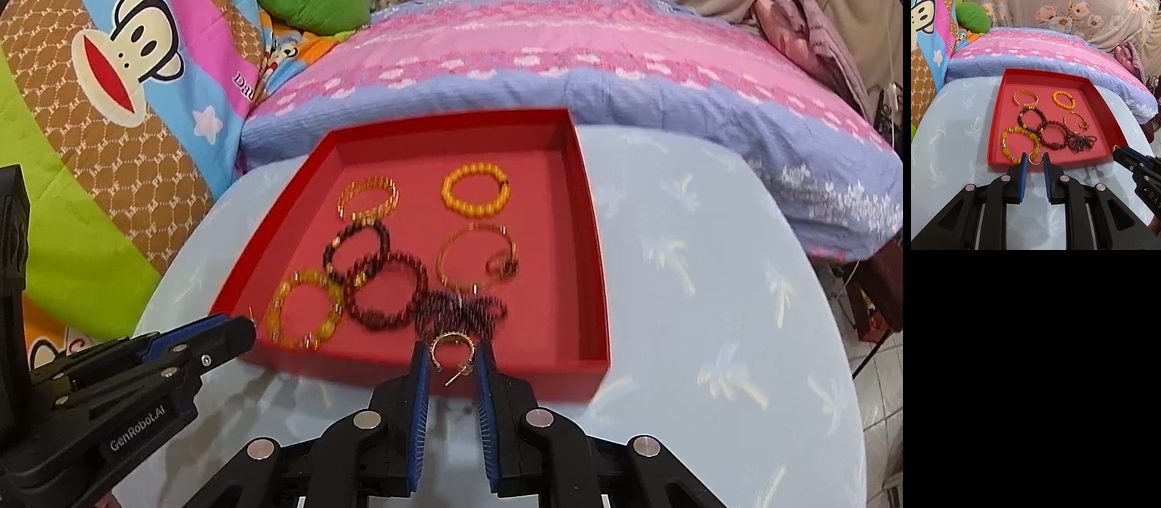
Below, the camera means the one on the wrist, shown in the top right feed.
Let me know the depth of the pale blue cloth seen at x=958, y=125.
20.6 cm.
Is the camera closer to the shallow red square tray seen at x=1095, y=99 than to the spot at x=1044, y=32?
Yes.
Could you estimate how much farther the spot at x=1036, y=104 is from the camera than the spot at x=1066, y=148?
5.8 cm.
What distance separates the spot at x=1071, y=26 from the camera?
79.4 cm.
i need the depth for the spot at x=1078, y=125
25.1 cm.
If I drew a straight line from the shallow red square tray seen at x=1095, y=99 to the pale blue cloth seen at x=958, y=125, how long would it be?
33.4 cm.
